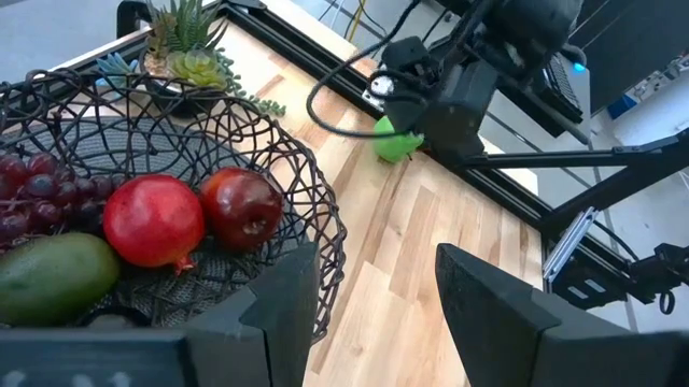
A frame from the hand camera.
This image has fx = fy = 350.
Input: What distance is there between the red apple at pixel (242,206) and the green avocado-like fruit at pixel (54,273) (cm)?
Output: 14.6 cm
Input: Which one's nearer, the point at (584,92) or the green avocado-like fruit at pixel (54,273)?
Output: The green avocado-like fruit at pixel (54,273)
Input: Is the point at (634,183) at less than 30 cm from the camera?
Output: No
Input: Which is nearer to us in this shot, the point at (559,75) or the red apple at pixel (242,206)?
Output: The red apple at pixel (242,206)
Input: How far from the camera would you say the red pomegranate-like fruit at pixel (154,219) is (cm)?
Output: 28.8 cm
